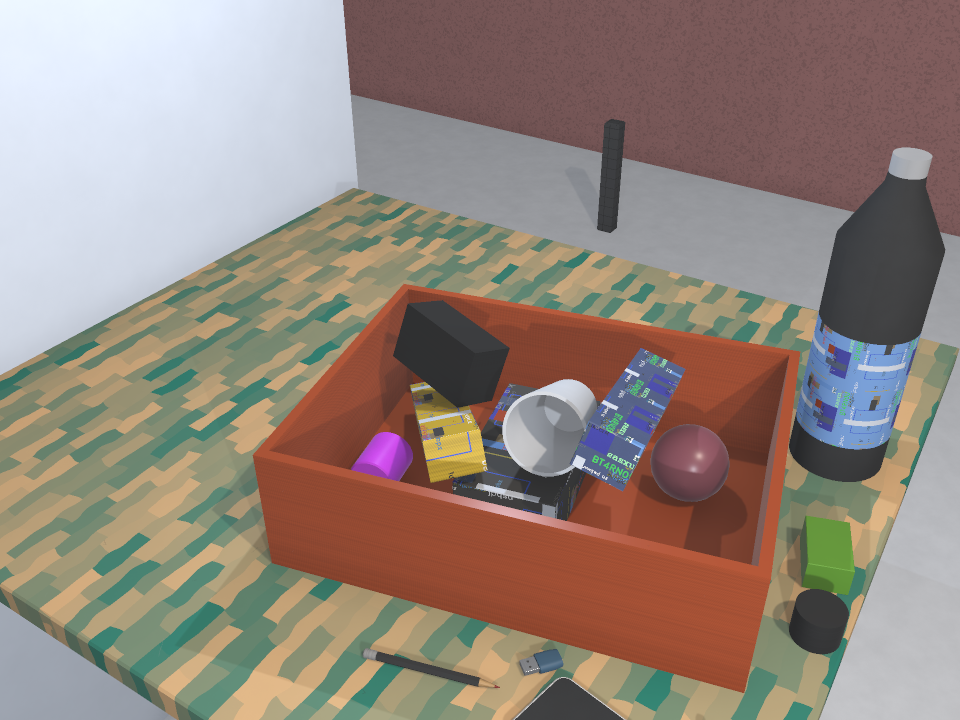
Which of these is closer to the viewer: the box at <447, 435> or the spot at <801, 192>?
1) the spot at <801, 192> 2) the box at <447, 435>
2) the box at <447, 435>
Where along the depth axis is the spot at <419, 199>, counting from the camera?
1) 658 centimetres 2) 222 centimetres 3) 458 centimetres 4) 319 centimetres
4) 319 centimetres
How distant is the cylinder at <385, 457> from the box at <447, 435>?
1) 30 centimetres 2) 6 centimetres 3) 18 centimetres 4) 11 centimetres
4) 11 centimetres
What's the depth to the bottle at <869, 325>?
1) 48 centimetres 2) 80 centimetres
2) 80 centimetres
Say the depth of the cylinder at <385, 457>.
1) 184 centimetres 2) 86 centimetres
2) 86 centimetres
